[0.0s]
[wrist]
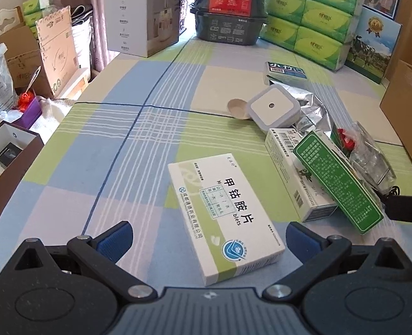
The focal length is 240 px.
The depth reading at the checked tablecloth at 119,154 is 27.6cm.
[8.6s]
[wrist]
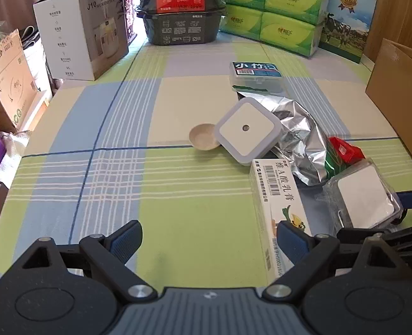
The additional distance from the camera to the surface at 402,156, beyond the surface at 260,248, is 7.8cm.
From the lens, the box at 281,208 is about 19.9cm away.
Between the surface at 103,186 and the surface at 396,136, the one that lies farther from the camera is the surface at 396,136.
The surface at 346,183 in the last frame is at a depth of 19.2cm.
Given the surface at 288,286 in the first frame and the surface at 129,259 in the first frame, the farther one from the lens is the surface at 129,259 in the first frame.
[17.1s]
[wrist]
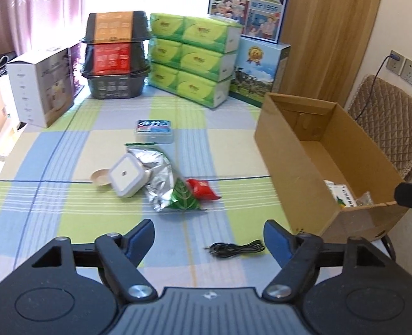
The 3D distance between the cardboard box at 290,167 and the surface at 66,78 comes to 59.4cm.
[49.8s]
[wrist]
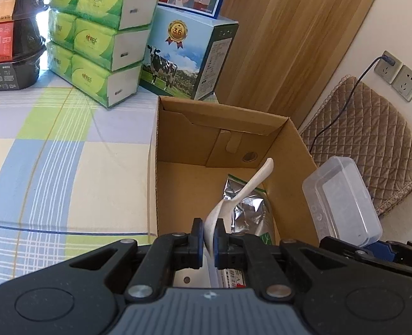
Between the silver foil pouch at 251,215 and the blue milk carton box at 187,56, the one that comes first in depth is the silver foil pouch.
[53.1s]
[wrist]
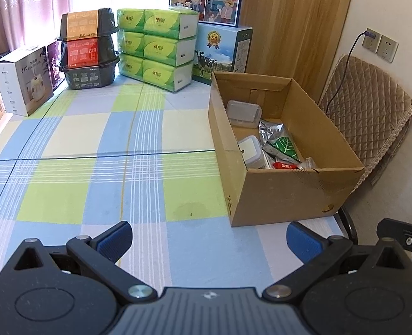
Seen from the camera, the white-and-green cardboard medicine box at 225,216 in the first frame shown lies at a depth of 19.8cm.
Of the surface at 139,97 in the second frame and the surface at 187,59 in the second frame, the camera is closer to the surface at 139,97 in the second frame.
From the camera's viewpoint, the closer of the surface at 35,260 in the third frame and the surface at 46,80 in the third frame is the surface at 35,260 in the third frame.
